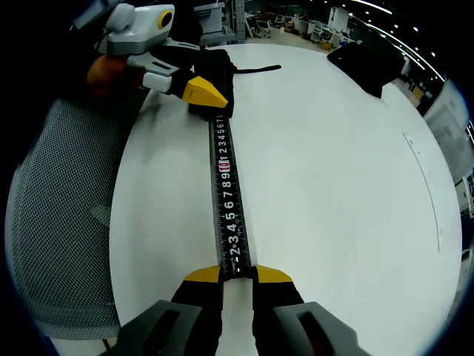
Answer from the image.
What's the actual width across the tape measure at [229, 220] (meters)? I'd put it at 0.023 meters.
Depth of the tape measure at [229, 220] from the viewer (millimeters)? Approximately 123 millimeters.
